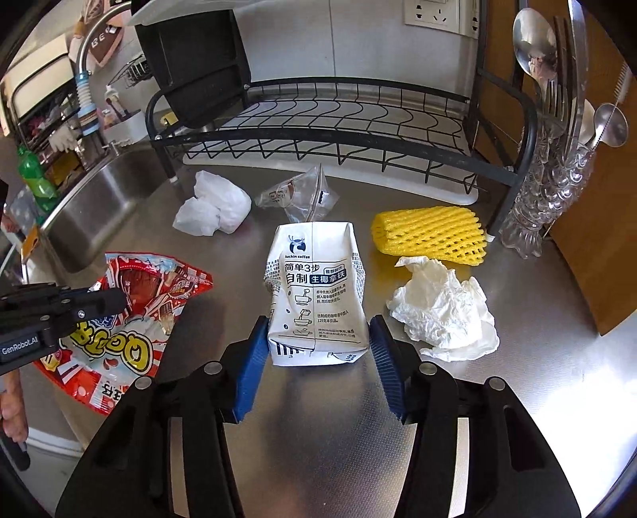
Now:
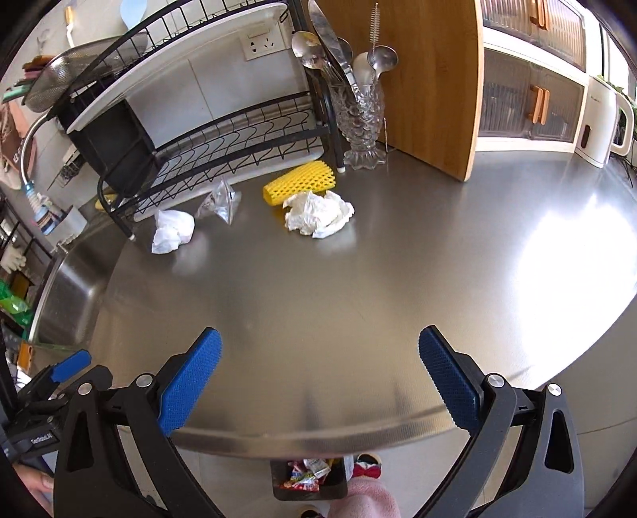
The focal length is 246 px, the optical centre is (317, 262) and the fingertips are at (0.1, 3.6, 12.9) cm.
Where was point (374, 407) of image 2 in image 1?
out of view
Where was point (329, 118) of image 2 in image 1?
[520, 162]
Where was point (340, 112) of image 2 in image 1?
[536, 161]
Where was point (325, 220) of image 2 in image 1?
[455, 342]
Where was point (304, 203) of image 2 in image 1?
[437, 292]
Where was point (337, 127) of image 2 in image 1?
[523, 180]
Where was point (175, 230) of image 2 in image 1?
[216, 210]
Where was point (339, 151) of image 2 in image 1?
[503, 213]
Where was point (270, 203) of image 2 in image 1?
[379, 246]
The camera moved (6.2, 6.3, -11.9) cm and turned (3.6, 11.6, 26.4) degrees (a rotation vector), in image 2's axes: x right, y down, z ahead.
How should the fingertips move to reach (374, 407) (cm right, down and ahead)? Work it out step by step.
Match in image 1: out of view, so can't triangulate
Depth by eye ≈ 15.7 cm
Right of the camera ≈ 4.3 cm
Down from the camera ≈ 10.9 cm
Offset = (right, down, depth) - fingertips = (4.3, 10.9, 15.7) - (0.1, 3.6, 12.9) = (4.2, 7.3, 2.8) cm
Between the fingers? no
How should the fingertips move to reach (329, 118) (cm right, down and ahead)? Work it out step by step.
Match in image 1: (520, 162)
Lens distortion: too large to triangulate
Depth by eye ≈ 27.0 cm
Right of the camera ≈ 1.4 cm
Down from the camera ≈ -18.0 cm
Offset = (right, down, depth) - fingertips = (1.4, -18.0, 27.0) - (0.1, 3.6, 12.9) = (1.3, -21.6, 14.1) cm
Between the fingers? no
